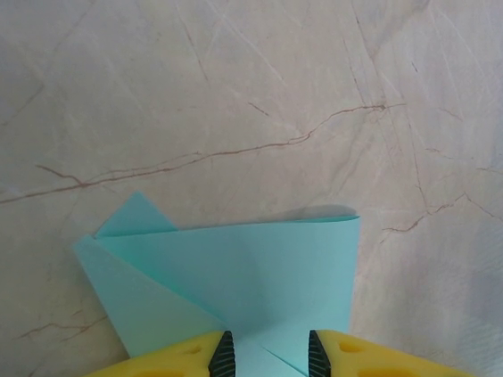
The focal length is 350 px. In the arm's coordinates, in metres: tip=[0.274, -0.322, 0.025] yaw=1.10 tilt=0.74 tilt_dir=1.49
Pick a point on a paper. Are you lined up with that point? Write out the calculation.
Paper: pixel (269, 282)
Going straight down, the gripper lands at: (245, 332)
Gap right in the image ≈ 0.008 m
Gap up in the image ≈ 0.013 m
Image right, in the arm's axes = (cos(yaw), sin(yaw)) = (cos(1.10), sin(1.10)) = (0.454, 0.891)
Image up, in the arm's axes = (-sin(yaw), cos(yaw)) = (-0.891, 0.454)
Move = gap right * image right + gap up * image up = 0.008 * (0.454, 0.891) + 0.013 * (-0.891, 0.454) = (-0.008, 0.013) m
New position = tip + move = (0.274, -0.322) + (-0.008, 0.013) = (0.266, -0.309) m
Length of the move = sqrt((-0.008)^2 + 0.013^2) = 0.015 m
Lined up (within 0.02 m)? 0.015 < 0.02, so yes
